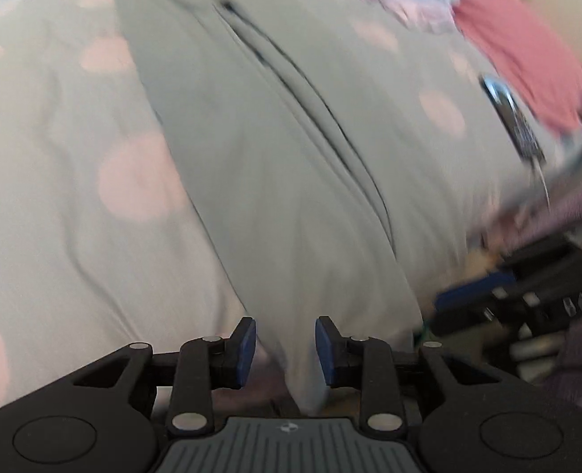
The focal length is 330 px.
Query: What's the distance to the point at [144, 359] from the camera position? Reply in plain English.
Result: Depth: 84 mm.
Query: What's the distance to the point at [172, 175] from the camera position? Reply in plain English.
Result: Depth: 196 mm.
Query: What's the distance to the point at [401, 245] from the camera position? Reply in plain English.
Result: Depth: 233 mm.
